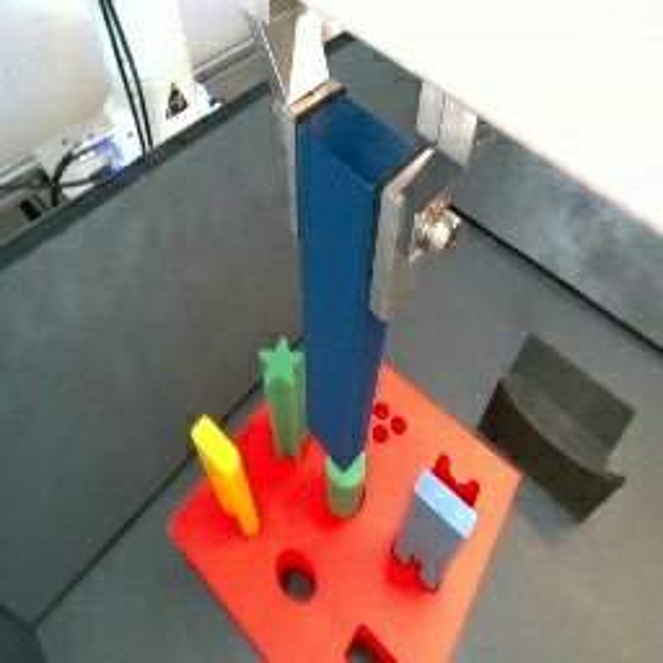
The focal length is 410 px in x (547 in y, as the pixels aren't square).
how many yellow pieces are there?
just one
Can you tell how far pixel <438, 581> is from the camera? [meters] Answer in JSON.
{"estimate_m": 0.330}
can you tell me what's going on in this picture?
a robot gripper is holding a long blue piece above a red board with cutouts and a few colored pegs standing in it.
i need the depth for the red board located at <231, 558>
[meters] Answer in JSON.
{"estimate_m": 0.340}
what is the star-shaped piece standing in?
it's standing in the red board.
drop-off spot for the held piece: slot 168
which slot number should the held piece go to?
slot 168
